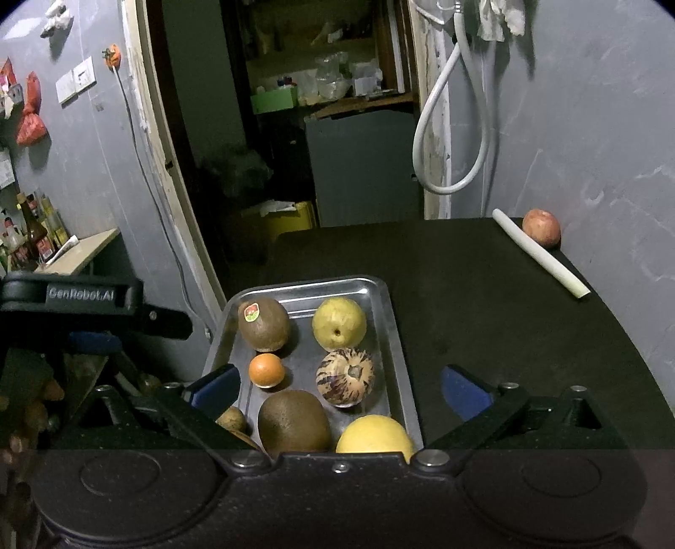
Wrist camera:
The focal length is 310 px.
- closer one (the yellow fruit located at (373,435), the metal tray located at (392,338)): The yellow fruit.
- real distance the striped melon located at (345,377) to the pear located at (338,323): 59 millimeters.
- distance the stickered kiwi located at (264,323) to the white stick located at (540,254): 391 millimeters.
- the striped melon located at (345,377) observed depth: 258 millimeters.
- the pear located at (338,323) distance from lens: 300 millimeters.
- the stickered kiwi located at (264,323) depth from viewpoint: 328 millimeters.
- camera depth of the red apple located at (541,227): 421 millimeters.
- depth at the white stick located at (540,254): 398 millimeters.
